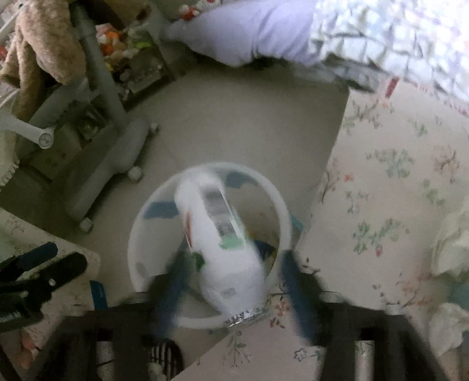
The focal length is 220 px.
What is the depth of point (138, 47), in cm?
108.4
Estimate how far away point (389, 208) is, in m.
0.15
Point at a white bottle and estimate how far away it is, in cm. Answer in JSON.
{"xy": [232, 277], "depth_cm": 8.4}
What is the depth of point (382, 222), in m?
0.15
